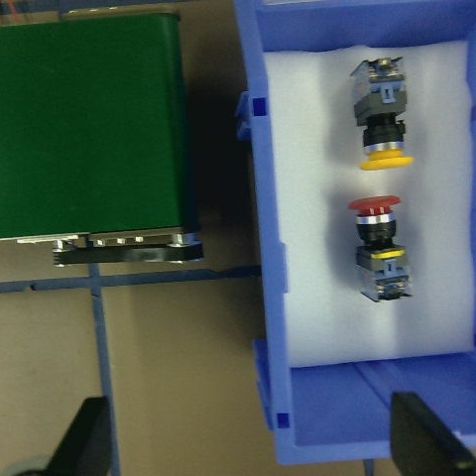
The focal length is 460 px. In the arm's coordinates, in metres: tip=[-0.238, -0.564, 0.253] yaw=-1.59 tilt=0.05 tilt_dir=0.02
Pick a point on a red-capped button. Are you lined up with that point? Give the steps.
Red-capped button: pixel (373, 205)
Where the gripper would land: (228, 290)
Error right in the image ~ 0.112 m
Error up in the image ~ 0.073 m
Image right, in the arm's axes = (cos(yaw), sin(yaw)) = (cos(-1.59), sin(-1.59)) = (-0.019, -1.000)
Image up, in the arm's axes = (-sin(yaw), cos(yaw)) = (1.000, -0.019)
Move = error right * image right + error up * image up = 0.112 * (-0.019, -1.000) + 0.073 * (1.000, -0.019) = (0.071, -0.113) m
New position = tip + move = (-0.238, -0.564) + (0.071, -0.113) = (-0.167, -0.677) m
Length of the move = sqrt(0.071**2 + (-0.113)**2) = 0.133 m
Lined up (within 0.02 m)? 0.133 >= 0.02, so no
